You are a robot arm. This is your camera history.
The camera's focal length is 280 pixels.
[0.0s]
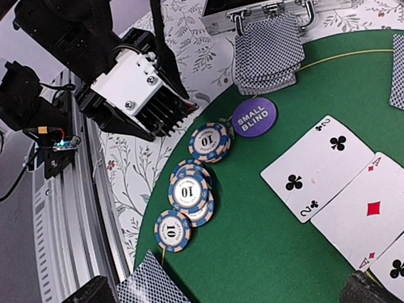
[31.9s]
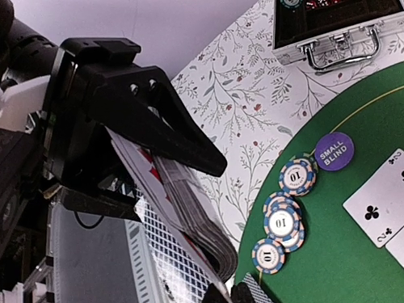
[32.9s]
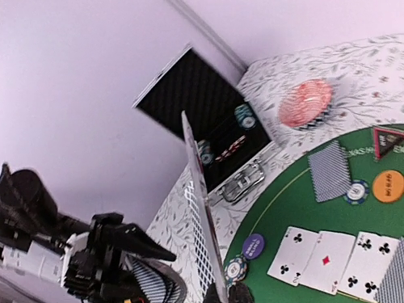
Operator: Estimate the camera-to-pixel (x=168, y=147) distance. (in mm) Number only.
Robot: 849
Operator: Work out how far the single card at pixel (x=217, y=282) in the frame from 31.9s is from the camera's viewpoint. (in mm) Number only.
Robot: 90
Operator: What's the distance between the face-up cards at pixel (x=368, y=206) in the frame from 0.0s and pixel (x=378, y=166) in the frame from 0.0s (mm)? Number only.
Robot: 35
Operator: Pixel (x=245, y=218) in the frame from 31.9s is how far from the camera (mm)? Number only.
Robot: 329
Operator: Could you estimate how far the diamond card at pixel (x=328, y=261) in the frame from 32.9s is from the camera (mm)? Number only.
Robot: 327
